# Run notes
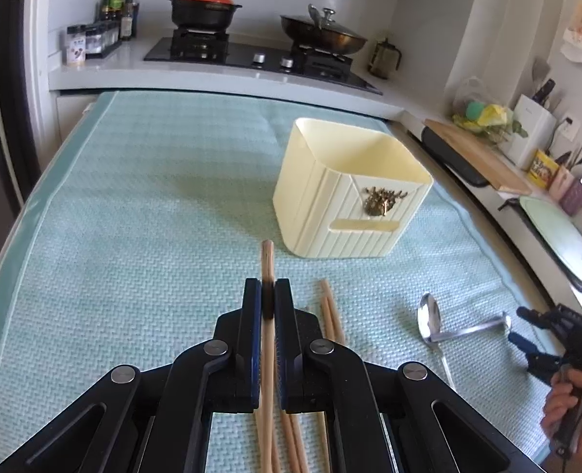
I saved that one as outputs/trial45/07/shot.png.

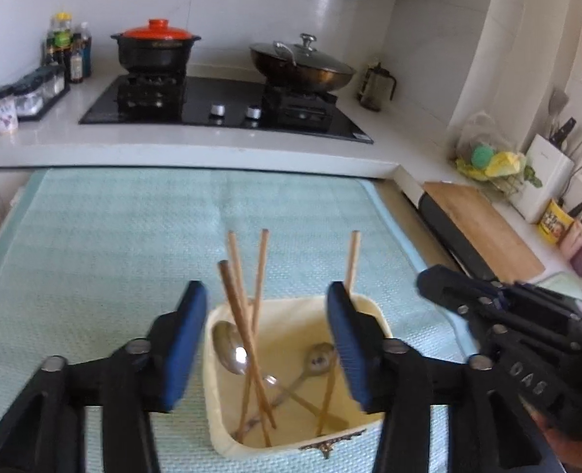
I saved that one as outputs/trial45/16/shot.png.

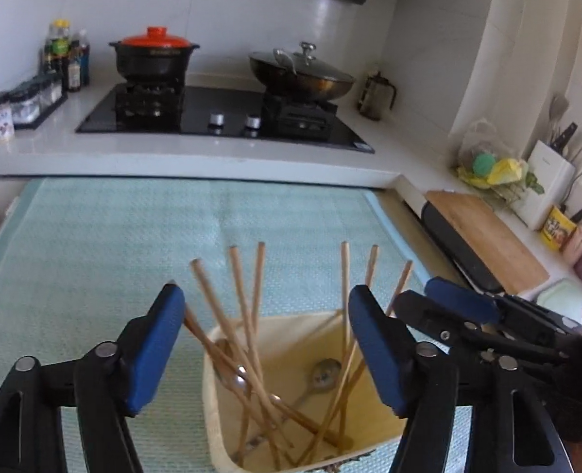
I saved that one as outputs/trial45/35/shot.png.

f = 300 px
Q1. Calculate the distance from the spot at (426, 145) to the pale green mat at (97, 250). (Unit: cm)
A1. around 96.1 cm

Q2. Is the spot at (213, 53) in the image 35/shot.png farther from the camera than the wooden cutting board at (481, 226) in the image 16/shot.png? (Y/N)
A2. Y

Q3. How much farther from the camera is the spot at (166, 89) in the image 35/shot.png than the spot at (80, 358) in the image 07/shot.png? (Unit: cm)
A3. 46.4 cm

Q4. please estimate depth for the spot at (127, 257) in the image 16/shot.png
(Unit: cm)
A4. around 38.5 cm

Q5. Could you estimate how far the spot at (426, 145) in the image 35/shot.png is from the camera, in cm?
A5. around 90.0 cm

